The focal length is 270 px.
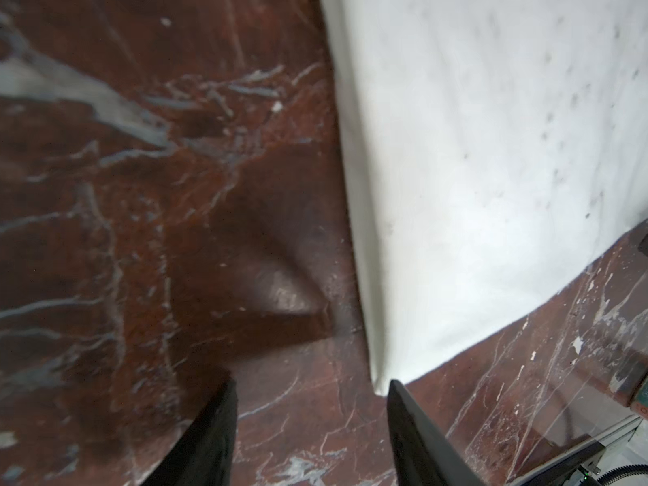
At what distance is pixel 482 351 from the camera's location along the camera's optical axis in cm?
17.0

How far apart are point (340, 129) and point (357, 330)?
2.89 inches

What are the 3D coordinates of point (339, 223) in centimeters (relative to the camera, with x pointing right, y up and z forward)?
(0.5, 0.6, 9.4)

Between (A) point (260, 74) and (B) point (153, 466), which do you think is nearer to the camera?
(A) point (260, 74)

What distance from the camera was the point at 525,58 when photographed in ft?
0.300

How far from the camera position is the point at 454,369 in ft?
0.530

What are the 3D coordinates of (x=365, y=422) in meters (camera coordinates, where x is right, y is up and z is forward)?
(0.020, -0.083, 0.137)

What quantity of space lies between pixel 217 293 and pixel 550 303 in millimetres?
217

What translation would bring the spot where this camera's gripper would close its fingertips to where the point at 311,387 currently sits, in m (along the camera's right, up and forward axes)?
(0.000, -0.005, 0.018)

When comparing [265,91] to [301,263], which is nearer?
[265,91]

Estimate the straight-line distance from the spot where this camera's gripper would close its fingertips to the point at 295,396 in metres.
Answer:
0.018

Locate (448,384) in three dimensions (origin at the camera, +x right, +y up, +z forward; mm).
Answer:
(72, -77, 163)

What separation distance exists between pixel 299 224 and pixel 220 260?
2.6cm

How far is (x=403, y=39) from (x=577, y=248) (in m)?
0.141

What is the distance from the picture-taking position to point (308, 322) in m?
0.101

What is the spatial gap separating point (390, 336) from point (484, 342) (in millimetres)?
99

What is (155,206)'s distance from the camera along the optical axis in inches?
2.62

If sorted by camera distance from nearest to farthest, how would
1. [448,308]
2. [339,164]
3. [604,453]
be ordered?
[339,164] < [448,308] < [604,453]

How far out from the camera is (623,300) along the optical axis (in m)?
0.261

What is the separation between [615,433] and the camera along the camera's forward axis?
1.456 ft

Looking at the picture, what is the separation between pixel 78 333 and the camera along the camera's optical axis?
2.65 inches

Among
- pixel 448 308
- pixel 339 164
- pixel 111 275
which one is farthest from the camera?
pixel 448 308

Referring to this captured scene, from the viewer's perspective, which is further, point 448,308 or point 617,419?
point 617,419

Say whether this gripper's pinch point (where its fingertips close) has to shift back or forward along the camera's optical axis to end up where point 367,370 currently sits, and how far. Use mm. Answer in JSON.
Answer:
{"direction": "forward", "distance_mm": 31}

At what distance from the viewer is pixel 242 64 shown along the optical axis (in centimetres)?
6.6

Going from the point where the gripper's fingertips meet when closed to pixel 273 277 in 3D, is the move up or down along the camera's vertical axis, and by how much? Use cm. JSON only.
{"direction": "up", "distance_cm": 4.0}
